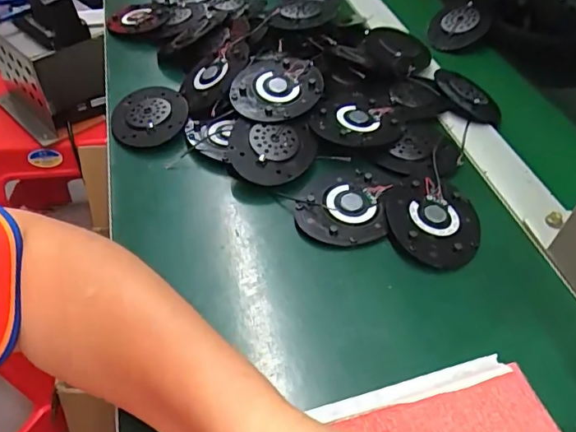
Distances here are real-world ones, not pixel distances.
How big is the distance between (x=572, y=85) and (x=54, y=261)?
1.906 feet

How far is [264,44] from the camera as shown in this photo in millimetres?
468

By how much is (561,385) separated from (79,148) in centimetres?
78.0

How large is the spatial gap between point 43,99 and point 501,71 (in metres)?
0.657

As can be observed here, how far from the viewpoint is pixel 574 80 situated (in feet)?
1.894

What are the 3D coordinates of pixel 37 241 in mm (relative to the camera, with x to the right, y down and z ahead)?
(-136, 14, 258)

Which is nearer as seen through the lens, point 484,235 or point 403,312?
point 403,312

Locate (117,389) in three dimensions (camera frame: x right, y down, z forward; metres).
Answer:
(-0.084, 0.085, 0.233)

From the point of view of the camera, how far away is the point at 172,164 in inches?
16.00

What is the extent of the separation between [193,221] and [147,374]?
17.7 centimetres

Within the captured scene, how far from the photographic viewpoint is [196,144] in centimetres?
41.0

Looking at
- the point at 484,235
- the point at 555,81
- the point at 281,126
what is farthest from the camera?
the point at 555,81

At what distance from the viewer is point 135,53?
1.705ft

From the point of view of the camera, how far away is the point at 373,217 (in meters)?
0.364

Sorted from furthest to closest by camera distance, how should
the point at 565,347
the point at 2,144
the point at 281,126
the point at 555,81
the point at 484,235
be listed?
the point at 2,144 → the point at 555,81 → the point at 281,126 → the point at 484,235 → the point at 565,347

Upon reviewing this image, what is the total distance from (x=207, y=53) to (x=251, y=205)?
0.597ft

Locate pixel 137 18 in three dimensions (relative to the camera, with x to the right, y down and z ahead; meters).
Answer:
(-0.168, -0.219, 0.544)

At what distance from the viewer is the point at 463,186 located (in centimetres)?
39.0

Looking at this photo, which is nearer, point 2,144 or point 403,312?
point 403,312

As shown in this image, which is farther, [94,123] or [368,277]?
[94,123]

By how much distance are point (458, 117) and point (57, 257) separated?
35.6 cm

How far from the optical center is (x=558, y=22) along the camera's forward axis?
1.924ft

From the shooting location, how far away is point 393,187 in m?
0.382
